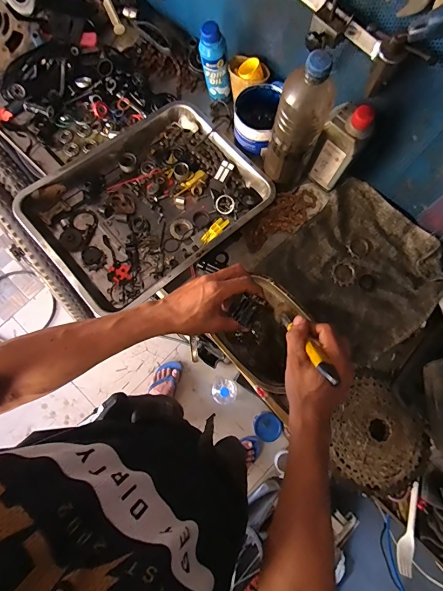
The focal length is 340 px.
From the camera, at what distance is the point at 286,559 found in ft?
1.195

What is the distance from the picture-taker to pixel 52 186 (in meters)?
0.609

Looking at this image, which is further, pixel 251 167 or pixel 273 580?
pixel 251 167

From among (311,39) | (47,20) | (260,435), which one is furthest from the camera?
(260,435)

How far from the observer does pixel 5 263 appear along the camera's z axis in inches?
59.22

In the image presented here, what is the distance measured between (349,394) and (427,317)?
19.6cm

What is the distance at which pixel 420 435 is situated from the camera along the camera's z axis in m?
0.553

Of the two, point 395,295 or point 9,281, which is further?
point 9,281

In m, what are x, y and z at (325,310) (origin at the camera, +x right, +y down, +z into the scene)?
(0.188, 0.028, 0.614)

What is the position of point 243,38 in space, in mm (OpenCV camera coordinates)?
(40, -462, 617)

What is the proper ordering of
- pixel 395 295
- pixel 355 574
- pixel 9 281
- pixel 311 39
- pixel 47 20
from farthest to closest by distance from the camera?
pixel 9 281
pixel 355 574
pixel 47 20
pixel 395 295
pixel 311 39

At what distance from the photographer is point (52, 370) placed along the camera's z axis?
41.4 centimetres

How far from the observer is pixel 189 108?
684 mm

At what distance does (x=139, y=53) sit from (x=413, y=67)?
557 mm

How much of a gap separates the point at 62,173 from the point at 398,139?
22.83 inches

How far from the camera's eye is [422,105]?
48.6 centimetres

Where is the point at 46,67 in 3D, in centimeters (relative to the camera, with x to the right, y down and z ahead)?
(-34.9, -45.6, 68.9)

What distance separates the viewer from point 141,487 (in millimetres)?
332

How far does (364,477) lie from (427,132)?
0.534 meters

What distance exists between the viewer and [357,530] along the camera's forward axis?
0.976 meters

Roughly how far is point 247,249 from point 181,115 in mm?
301

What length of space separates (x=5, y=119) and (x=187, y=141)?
379mm

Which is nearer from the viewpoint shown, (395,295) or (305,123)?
(305,123)
